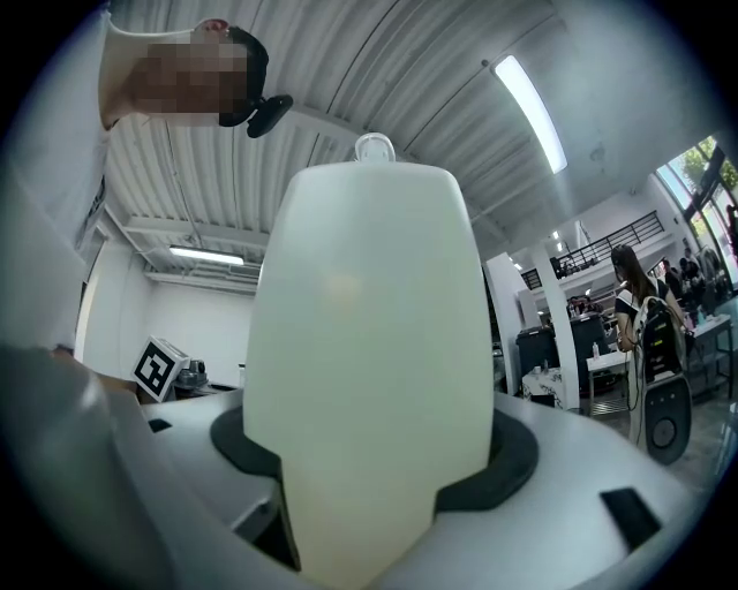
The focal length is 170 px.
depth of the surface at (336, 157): 4.2 ft
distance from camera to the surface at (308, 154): 4.0 ft
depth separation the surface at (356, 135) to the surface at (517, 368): 4.0 ft
